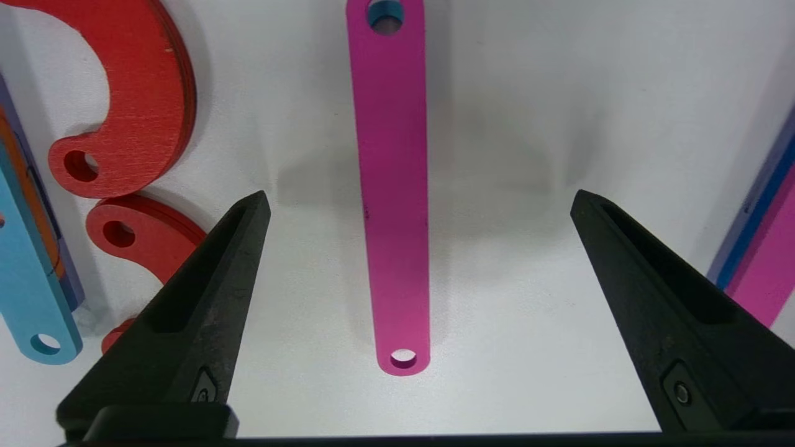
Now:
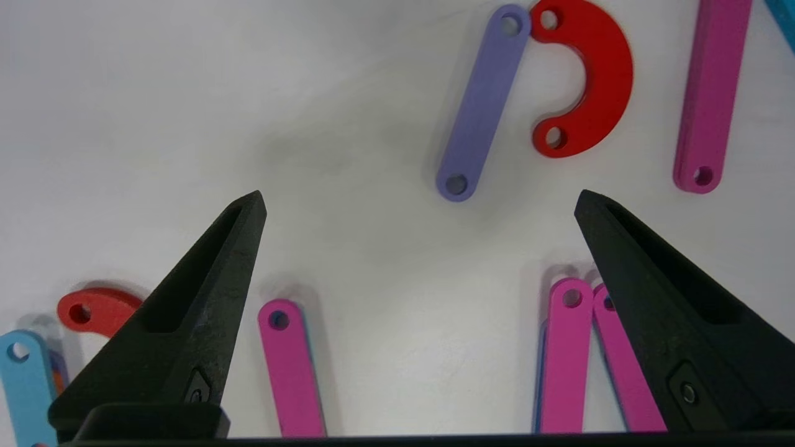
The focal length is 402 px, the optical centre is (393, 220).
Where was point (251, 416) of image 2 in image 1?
[313, 202]
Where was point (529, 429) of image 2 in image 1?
[711, 261]
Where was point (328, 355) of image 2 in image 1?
[447, 112]
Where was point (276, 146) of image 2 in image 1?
out of view
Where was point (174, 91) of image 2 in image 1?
out of view
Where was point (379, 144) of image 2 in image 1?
out of view
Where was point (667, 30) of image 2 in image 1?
out of view
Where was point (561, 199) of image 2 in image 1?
out of view
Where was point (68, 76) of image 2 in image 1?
out of view
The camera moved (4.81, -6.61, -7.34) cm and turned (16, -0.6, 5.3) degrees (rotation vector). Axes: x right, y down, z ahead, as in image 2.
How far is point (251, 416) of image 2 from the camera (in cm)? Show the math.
Same point in image 1: (313, 202)
Lens distortion: small
With the camera's turn undone = (313, 202) rotated by (-16, 0.6, -5.3) degrees = (319, 323)
Shift in y = 323 - 416 = -93 px
Pixels from centre = 323 - 220 = 103 px
Depth = (focal length * move down - pixels from centre * move ahead) / shift = (402 * (-6.61) - 103 * (-7.34)) / (-93) = (-2657.22 - (-756.02)) / (-93) = -1901.2 / (-93) = 20.4 cm
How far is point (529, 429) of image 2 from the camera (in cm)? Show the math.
Same point in image 1: (711, 261)
Lens distortion: small
With the camera's turn undone = (711, 261) rotated by (-16, 0.6, -5.3) degrees = (745, 349)
Shift in x = 745 - 529 = 216 px
Pixels from centre = 745 - 393 = 352 px
Depth = (focal length * move right - pixels from centre * move ahead) / shift = (402 * 4.81 - 352 * (-7.34)) / 216 = (1933.62 - (-2583.68)) / 216 = 4517.3 / 216 = 20.9 cm
